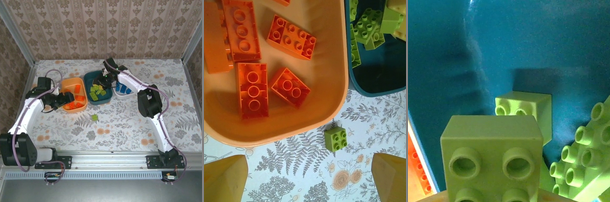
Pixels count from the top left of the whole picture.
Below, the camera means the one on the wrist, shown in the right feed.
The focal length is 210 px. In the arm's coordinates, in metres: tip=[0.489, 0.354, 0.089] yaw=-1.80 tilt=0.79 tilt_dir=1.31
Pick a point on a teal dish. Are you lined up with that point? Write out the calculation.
Teal dish: pixel (424, 73)
Where the gripper would land, going straight down: (560, 145)
Offset right in the picture ≈ -0.080 m
Offset up in the picture ≈ 0.044 m
Picture right, in the arm's axes = (cos(yaw), sin(yaw)) = (cos(-1.80), sin(-1.80)) = (-0.227, -0.974)
Picture up, in the arm's axes = (-sin(yaw), cos(yaw)) = (0.974, -0.227)
Move = offset right * picture right + offset up * picture up = -0.080 * (-0.227, -0.974) + 0.044 * (0.974, -0.227) = (0.061, 0.068) m
Goal = tip + move = (0.489, 0.354) + (0.061, 0.068) = (0.550, 0.422) m
Length of the move = sqrt(0.061^2 + 0.068^2) = 0.091 m
Lined up (within 0.02 m)? 0.091 >= 0.02, so no
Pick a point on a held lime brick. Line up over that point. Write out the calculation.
Held lime brick: pixel (490, 168)
Where the gripper would land, going straight down: (560, 145)
Offset right in the picture ≈ 0.011 m (measured in the arm's xy plane; from this camera angle, the point appears left of the landing spot)
Offset up in the picture ≈ 0.029 m (measured in the arm's xy plane; from this camera angle, the point appears below the landing spot)
Picture right, in the arm's axes = (cos(yaw), sin(yaw)) = (cos(-1.80), sin(-1.80)) = (-0.227, -0.974)
Picture up, in the arm's axes = (-sin(yaw), cos(yaw)) = (0.974, -0.227)
Move = offset right * picture right + offset up * picture up = 0.011 * (-0.227, -0.974) + 0.029 * (0.974, -0.227) = (0.026, -0.017) m
Goal = tip + move = (0.489, 0.354) + (0.026, -0.017) = (0.515, 0.337) m
Length of the move = sqrt(0.026^2 + (-0.017)^2) = 0.031 m
Lined up before the move (within 0.02 m)? 0.031 >= 0.02, so no
